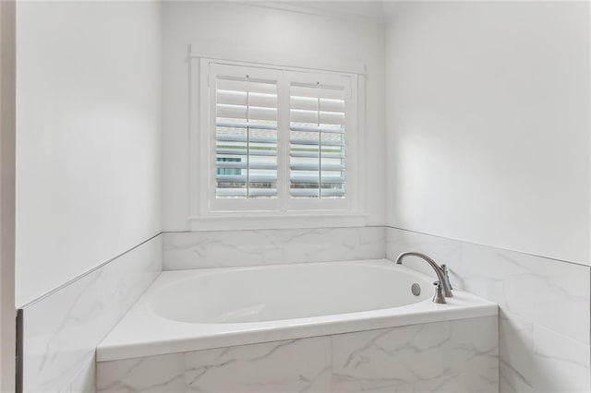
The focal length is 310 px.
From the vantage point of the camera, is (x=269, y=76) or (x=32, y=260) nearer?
(x=32, y=260)

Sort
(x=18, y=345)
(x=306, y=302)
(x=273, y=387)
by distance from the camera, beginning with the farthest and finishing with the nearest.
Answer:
(x=306, y=302)
(x=273, y=387)
(x=18, y=345)

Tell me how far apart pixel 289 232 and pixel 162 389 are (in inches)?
47.4

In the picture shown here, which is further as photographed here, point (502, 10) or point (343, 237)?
point (343, 237)

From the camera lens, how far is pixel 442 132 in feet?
5.52

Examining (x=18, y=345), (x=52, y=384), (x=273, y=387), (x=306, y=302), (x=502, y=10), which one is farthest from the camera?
(x=306, y=302)

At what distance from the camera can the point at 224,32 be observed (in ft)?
6.56

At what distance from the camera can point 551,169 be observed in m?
1.11

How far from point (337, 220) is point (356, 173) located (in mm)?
359

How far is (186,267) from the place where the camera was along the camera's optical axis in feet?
6.35

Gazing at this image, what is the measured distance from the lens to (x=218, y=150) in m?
1.96

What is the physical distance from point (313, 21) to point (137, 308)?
2.05 metres

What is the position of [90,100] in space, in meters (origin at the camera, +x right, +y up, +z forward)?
(-0.62, 0.29, 0.92)

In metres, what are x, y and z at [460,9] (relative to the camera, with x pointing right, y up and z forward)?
(0.83, 0.95, 1.56)

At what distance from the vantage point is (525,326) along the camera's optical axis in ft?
3.92

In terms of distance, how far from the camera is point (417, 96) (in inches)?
74.4

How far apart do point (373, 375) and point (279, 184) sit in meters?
1.24

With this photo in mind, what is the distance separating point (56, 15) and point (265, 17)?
5.11 feet

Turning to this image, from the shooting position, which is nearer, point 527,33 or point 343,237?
point 527,33

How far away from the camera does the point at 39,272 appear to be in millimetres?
656

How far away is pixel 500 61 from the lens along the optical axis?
4.34 ft

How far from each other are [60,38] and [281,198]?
1.44 meters

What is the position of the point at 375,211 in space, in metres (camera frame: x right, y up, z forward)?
(0.58, -0.11, 2.24)
